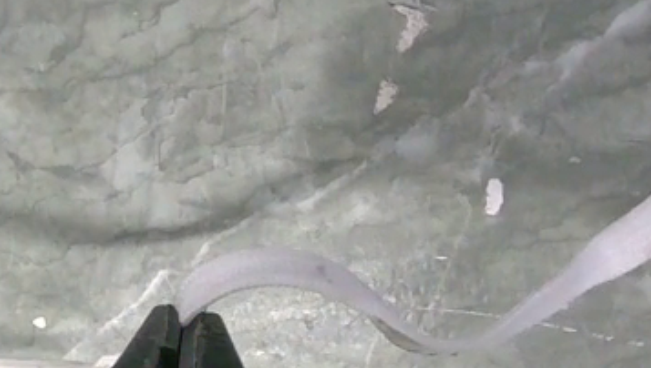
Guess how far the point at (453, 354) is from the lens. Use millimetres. 188 mm
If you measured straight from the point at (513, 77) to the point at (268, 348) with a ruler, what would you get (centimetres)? 8.8 cm
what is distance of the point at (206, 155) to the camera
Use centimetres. 19.0 cm
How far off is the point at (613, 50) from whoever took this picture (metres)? 0.163 m
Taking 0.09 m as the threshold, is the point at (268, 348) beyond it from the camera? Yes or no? yes
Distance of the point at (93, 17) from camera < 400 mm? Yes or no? yes
